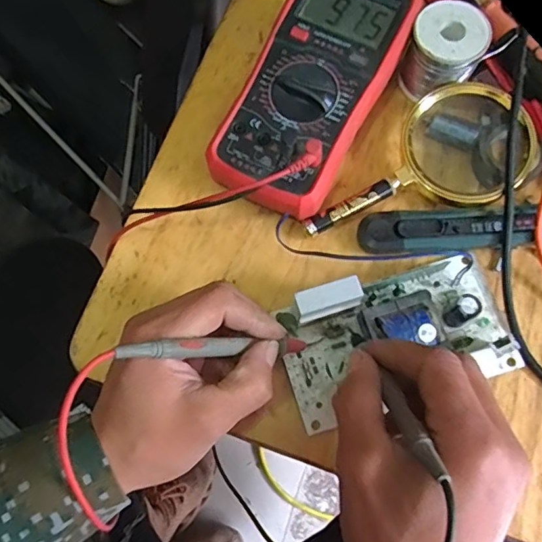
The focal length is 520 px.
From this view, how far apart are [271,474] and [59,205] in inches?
20.24

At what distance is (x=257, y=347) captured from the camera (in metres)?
0.29

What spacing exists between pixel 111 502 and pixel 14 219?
0.48 m

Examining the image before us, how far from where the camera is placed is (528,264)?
1.216 ft

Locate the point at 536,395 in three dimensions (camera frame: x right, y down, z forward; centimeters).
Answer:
(17.4, 8.2, 34.3)

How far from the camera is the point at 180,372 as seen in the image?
0.907 feet

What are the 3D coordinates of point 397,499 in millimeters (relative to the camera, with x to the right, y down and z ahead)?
(55, 100, 226)

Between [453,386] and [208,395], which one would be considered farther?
[208,395]

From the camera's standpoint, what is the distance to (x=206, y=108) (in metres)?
0.41

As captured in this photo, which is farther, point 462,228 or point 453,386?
point 462,228

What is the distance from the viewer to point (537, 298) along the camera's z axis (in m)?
0.36

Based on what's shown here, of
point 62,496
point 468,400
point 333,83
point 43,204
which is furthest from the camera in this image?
point 43,204

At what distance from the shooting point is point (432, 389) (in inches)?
9.57

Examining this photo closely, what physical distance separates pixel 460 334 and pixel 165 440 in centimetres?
20.5

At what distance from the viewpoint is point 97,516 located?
28.3cm

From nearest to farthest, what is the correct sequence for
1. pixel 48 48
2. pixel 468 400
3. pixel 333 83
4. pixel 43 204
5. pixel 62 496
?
pixel 468 400 < pixel 62 496 < pixel 333 83 < pixel 43 204 < pixel 48 48

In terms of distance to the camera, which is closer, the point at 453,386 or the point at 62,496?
the point at 453,386

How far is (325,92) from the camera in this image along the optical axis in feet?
1.19

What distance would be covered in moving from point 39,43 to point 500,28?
73.0 centimetres

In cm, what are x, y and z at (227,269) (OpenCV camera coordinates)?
(-3.1, -0.1, 37.0)

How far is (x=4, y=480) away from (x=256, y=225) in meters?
0.22

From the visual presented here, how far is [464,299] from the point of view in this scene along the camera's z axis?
330mm

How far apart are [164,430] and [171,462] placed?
0.02 metres
